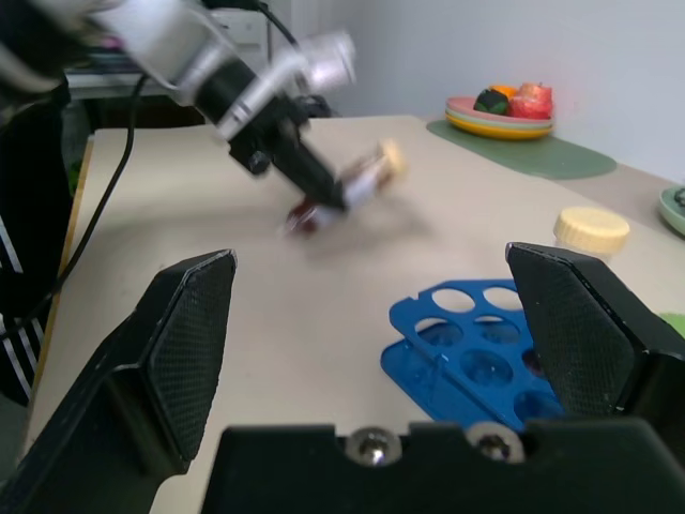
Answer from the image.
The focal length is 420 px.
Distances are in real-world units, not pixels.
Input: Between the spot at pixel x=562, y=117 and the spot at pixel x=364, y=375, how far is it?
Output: About 698 millimeters, straight-line.
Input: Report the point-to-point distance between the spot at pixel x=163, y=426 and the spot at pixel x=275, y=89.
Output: About 254 millimeters.
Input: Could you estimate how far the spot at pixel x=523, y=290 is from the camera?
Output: Approximately 98 millimeters.
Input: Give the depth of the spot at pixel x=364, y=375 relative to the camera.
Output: About 269 millimeters from the camera.
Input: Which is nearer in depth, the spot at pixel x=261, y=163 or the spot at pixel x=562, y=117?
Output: It's the spot at pixel x=261, y=163.
